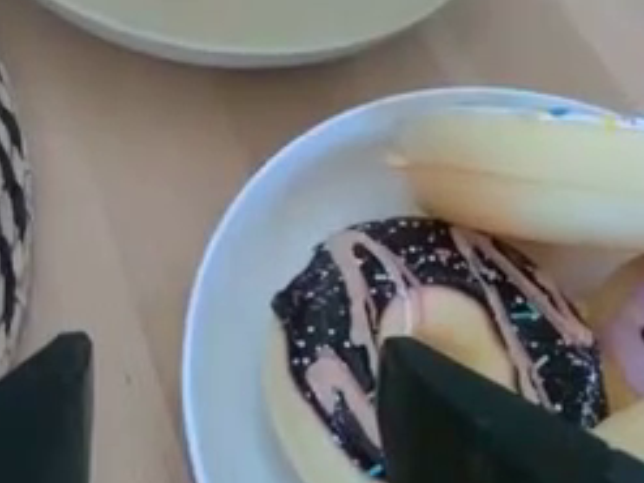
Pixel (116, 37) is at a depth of 0.252 m.
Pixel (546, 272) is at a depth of 0.222 m.
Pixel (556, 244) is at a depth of 0.224 m.
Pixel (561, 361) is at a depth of 0.210 m.
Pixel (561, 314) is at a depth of 0.216 m.
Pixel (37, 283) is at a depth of 0.223 m.
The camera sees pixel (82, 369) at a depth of 0.092 m.
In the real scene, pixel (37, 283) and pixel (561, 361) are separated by 0.133 m, point to point.
